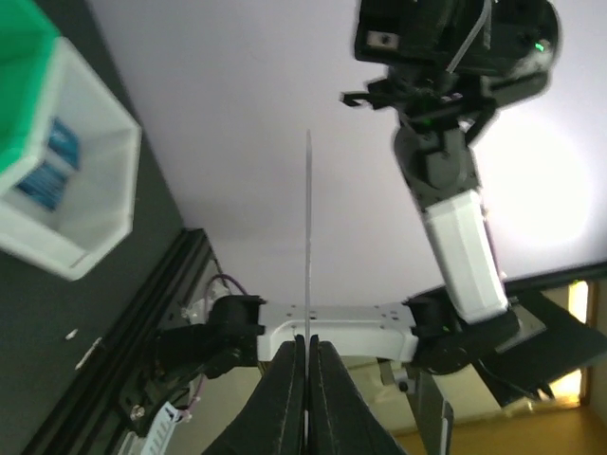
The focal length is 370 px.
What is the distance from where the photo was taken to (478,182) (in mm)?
342

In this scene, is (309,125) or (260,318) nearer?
(260,318)

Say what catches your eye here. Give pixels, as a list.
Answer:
- credit card (308,237)

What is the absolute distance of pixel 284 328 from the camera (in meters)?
0.447

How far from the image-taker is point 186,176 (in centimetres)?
70.7

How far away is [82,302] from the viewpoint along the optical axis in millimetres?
387

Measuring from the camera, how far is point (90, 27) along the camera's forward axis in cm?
51.2

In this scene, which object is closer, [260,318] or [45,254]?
[45,254]

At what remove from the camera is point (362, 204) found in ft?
2.394

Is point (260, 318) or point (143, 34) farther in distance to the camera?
point (143, 34)

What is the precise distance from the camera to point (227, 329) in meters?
0.440

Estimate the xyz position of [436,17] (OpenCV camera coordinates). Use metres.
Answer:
(0.068, -0.110, 0.190)

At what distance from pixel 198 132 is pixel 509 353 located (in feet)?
2.458

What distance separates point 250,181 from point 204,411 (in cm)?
40.5

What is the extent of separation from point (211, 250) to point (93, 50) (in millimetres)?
400

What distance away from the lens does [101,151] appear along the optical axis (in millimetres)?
401

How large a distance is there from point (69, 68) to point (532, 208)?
777 millimetres

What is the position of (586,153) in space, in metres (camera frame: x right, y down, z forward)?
(0.521, -0.143, 0.680)
